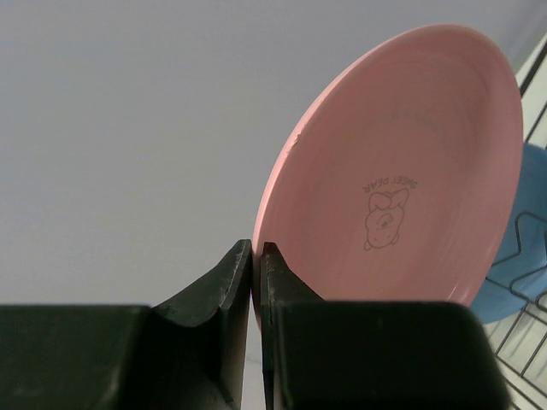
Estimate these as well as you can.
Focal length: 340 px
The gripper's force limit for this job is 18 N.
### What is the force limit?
18 N

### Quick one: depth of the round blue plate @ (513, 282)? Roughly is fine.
The depth is 0.34 m.

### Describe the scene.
A dark gripper at the bottom of the view holds a pink plate by its edge, and the plate has a small bear drawing on it. Behind it on the right, a blue plate sits by a wire rack. The rest of the background is a plain grey surface.

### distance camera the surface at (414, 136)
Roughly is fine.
Close to 0.18 m.

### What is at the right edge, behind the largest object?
A blue plate in a wire rack

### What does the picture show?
A dark gripper is holding a pink plate with a bear drawing, near a blue plate and a wire rack.

